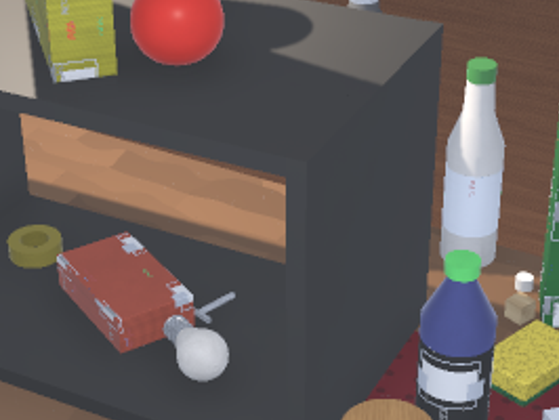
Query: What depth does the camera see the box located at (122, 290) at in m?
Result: 1.36 meters
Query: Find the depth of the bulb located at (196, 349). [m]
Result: 1.27 meters
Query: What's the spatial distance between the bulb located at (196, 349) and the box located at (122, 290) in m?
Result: 0.13 meters
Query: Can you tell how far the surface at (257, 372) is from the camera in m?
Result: 1.31 meters
